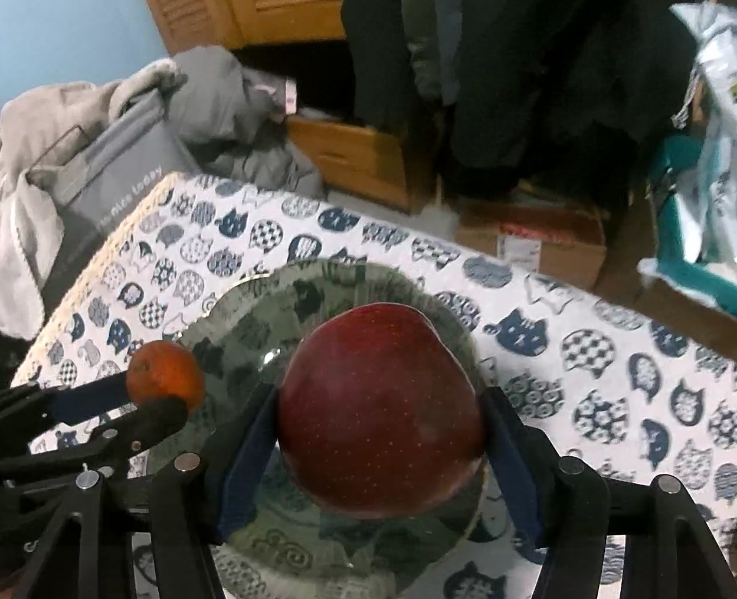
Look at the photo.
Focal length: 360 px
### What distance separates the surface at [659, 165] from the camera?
34.8cm.

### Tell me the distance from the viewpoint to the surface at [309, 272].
31.5cm.

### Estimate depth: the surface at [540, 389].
22.2cm.

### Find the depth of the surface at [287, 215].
35.7cm.

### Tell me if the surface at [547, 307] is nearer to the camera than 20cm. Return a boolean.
False

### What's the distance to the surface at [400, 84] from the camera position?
45.8cm.

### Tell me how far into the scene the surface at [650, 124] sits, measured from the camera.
31.9cm.

